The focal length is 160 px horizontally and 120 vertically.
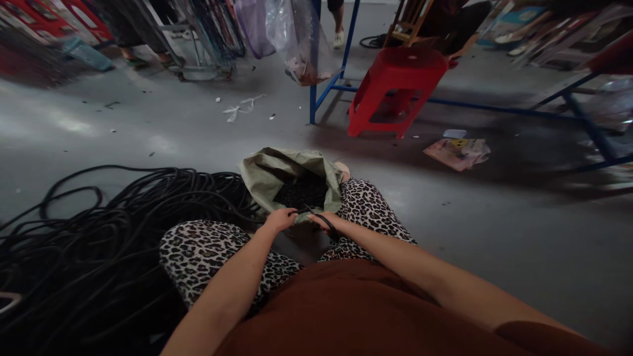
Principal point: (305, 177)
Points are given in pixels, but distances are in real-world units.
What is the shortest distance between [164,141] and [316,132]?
1112 mm

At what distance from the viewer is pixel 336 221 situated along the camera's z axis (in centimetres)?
39.4

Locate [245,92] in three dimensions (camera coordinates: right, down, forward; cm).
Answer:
(-55.1, -103.3, 143.8)

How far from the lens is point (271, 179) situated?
693 mm

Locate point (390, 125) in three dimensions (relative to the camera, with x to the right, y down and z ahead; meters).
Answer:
(0.537, -0.434, 0.994)

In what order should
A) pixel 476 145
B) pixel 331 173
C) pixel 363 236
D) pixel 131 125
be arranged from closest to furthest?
pixel 363 236
pixel 331 173
pixel 476 145
pixel 131 125

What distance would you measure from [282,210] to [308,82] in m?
0.792

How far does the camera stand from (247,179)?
1.945ft

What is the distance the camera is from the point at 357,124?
991mm

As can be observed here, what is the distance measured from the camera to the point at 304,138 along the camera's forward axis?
1135 millimetres

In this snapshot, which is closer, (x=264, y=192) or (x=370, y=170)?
(x=264, y=192)

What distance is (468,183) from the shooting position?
0.929 m

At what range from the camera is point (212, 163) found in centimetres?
107.5

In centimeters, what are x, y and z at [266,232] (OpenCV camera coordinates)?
(-9.1, 17.2, 35.9)

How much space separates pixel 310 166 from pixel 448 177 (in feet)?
2.916

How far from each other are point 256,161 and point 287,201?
0.276 m

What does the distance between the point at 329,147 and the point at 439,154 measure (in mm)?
687

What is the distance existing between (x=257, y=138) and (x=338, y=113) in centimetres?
67.4

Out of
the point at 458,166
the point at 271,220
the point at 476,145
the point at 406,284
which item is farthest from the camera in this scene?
the point at 458,166

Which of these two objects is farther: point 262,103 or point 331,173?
point 262,103

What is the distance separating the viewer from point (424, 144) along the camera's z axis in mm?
1046

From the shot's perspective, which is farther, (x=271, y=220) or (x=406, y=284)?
(x=271, y=220)

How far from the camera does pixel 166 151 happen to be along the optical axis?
1.103 m
